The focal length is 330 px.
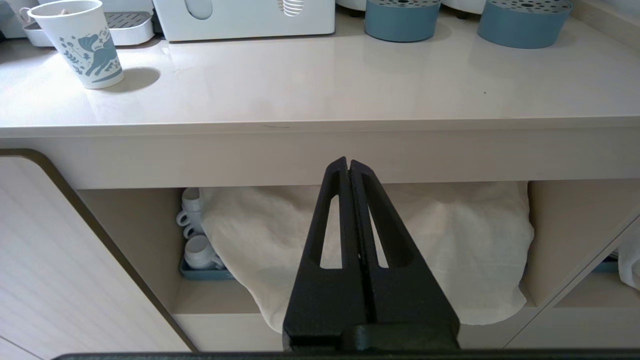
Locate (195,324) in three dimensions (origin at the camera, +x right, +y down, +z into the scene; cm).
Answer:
(-28.6, 32.4, 73.9)

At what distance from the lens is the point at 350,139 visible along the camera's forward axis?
373 millimetres

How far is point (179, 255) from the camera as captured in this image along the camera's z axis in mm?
749

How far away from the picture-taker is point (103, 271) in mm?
554

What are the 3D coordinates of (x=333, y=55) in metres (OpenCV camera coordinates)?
(0.019, -0.189, 0.485)

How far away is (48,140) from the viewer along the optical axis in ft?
1.23

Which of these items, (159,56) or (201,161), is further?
(159,56)

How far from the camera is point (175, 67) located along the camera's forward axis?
18.25 inches

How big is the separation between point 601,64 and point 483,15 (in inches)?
7.16

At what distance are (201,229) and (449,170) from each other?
22.15 inches

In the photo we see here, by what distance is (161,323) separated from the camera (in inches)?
27.30

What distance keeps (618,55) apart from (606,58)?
0.083 feet

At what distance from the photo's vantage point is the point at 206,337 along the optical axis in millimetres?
791

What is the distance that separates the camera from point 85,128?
1.185 feet

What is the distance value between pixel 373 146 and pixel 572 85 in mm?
270

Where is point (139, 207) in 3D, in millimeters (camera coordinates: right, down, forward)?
(-333, 46, 595)

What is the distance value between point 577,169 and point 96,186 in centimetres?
62.7

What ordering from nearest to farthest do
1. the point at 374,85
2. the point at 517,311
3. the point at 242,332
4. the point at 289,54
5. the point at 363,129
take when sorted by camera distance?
the point at 363,129 < the point at 374,85 < the point at 289,54 < the point at 517,311 < the point at 242,332

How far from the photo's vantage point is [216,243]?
68.1 cm

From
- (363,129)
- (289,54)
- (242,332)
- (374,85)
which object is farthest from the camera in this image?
(242,332)

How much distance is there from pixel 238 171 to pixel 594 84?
0.46 m

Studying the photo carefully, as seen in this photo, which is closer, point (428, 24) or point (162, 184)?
point (162, 184)
